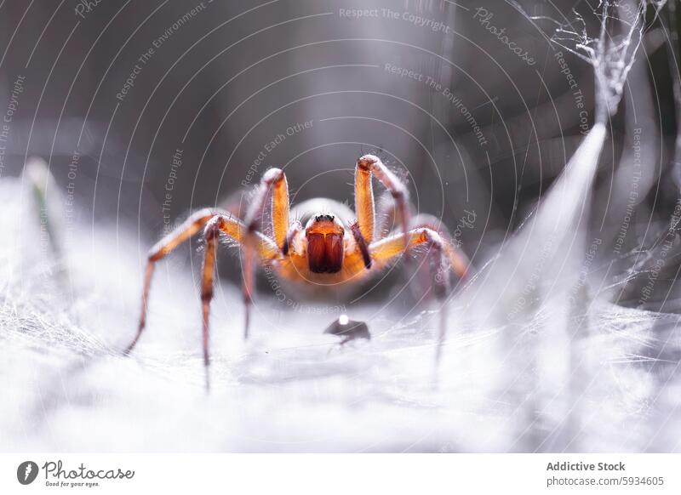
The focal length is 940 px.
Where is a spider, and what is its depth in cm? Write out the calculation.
Location: (314, 241)
Edges: (148, 262), (439, 224)
Span in the image = sqrt((439 - 148)^2 + (262 - 224)^2) = 293 px
Actual span ≈ 2.3 cm
Distance = focal length * actual span / span in the image = 940 * 2.3 / 293 = 7.4 cm
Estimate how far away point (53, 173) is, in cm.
7.1
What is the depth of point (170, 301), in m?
0.073
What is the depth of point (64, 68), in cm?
7.1
